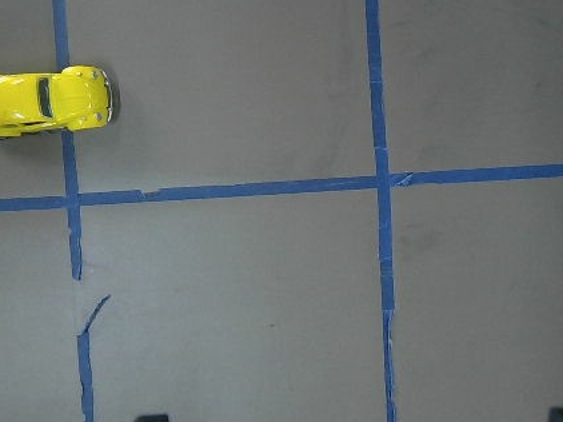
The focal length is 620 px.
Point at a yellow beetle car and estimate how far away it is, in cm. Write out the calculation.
Pixel: (15, 106)
Endpoints: (34, 74), (41, 131)
Span in the image = √((41 - 34)² + (131 - 74)²) = 57 px
True span ≈ 4.2 cm
Distance = focal length · true span / span in the image = 620 · 4.2 / 57 = 45.7 cm
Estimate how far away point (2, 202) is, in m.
0.495
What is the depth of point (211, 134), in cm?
48.8
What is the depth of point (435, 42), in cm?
47.9
